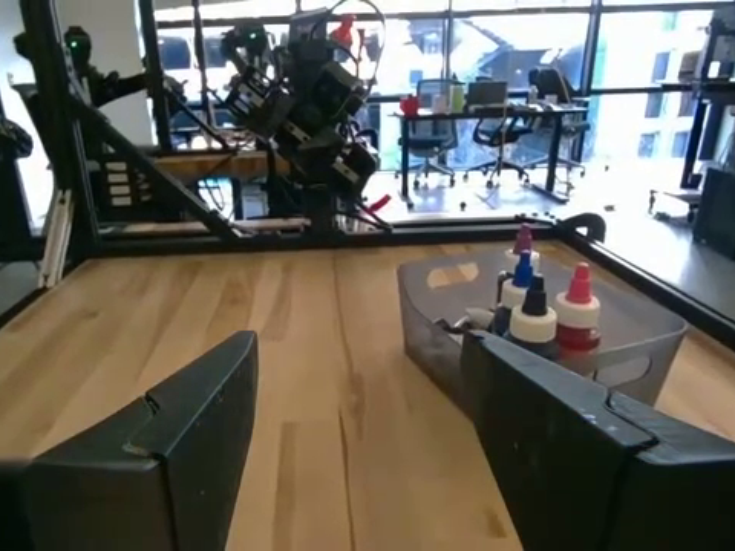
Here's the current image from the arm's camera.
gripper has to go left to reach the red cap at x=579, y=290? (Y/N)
N
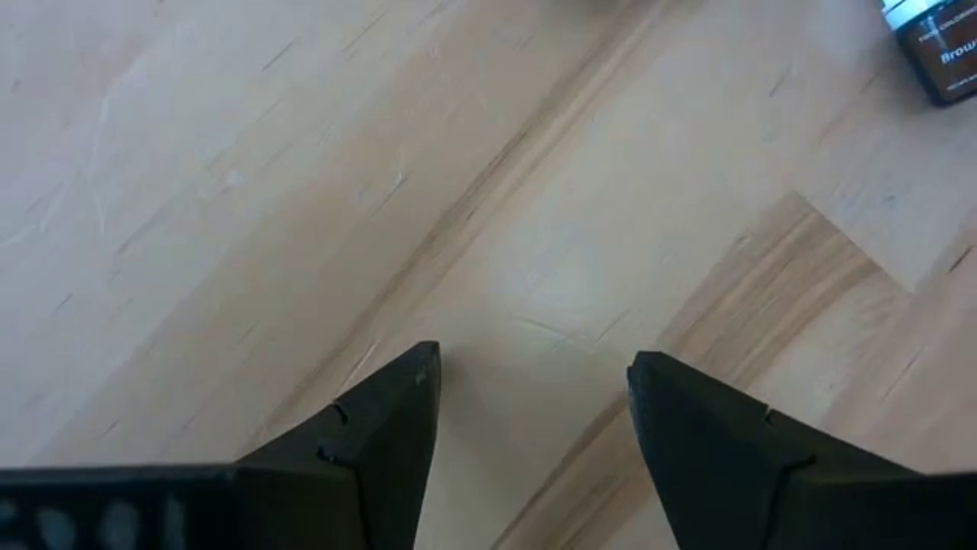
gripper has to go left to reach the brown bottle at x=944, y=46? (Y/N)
N
